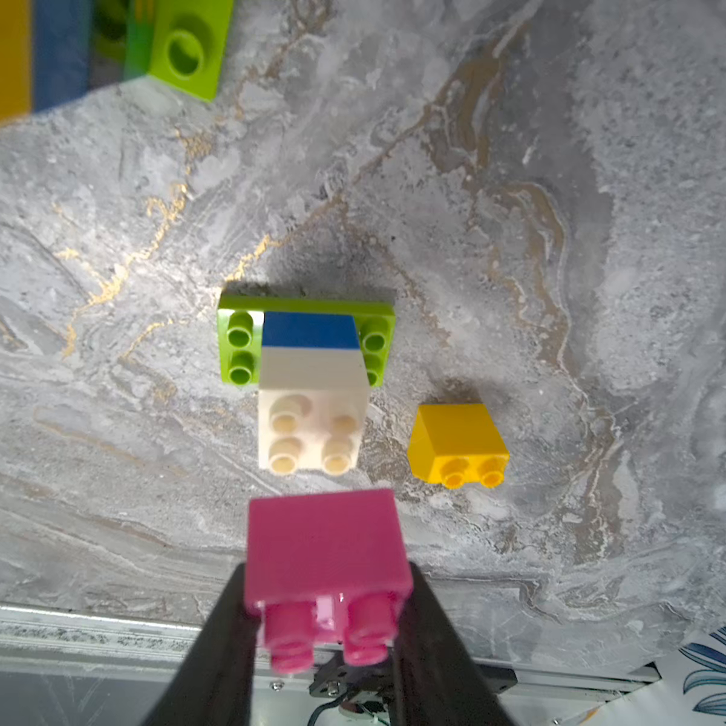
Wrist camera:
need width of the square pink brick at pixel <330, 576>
33 millimetres

